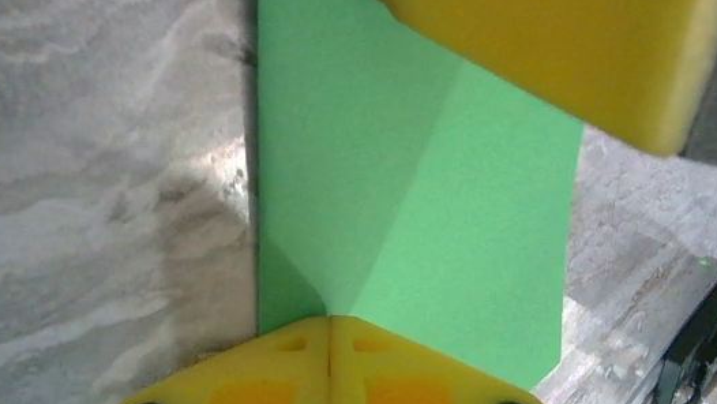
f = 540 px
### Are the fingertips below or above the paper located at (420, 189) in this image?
Below.

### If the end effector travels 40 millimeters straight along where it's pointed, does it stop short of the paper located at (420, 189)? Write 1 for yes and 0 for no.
0

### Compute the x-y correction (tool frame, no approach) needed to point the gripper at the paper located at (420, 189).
Right 18 millimeters, up 22 millimeters.

